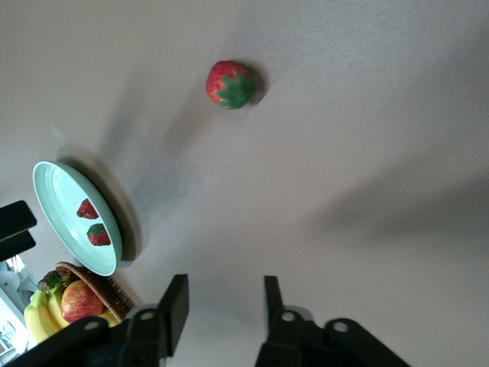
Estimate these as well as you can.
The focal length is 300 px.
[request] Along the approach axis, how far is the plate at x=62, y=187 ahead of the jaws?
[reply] 295 mm
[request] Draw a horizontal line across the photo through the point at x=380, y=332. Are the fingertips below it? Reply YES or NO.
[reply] NO
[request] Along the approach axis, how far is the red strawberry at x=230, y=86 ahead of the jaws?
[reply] 46 mm
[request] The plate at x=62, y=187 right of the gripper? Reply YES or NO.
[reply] NO
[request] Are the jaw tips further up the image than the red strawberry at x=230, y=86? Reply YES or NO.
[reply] NO
